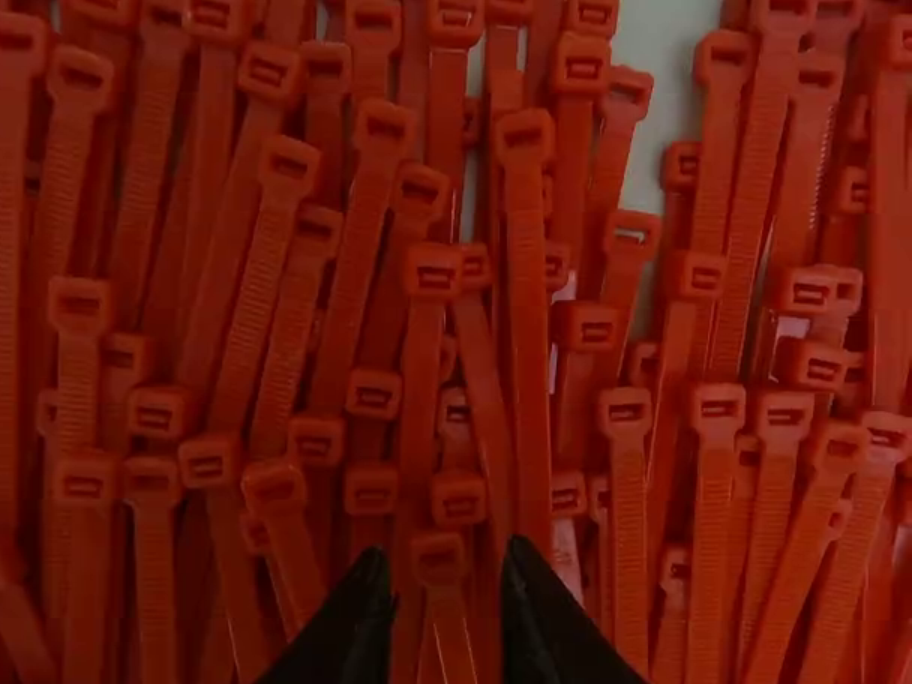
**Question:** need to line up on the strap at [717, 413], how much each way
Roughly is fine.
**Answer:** Right by 5cm / up by 2cm.

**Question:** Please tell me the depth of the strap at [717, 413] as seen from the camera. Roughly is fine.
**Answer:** About 10cm.

